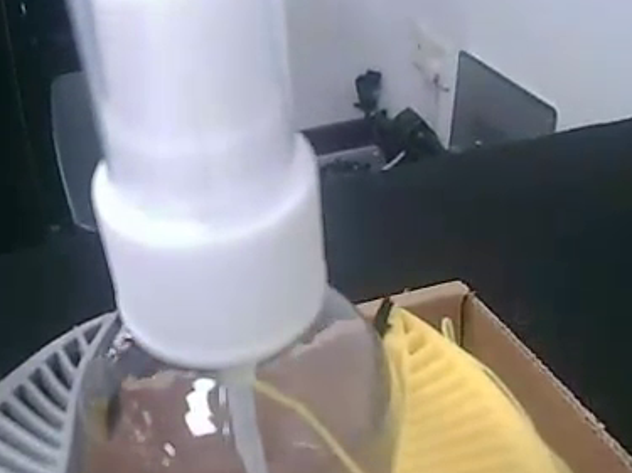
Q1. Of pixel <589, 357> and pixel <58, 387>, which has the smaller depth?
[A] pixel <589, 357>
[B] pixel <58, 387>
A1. [B] pixel <58, 387>

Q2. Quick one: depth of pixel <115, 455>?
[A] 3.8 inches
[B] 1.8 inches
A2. [A] 3.8 inches

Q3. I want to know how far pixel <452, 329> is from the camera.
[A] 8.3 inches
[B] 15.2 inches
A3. [A] 8.3 inches

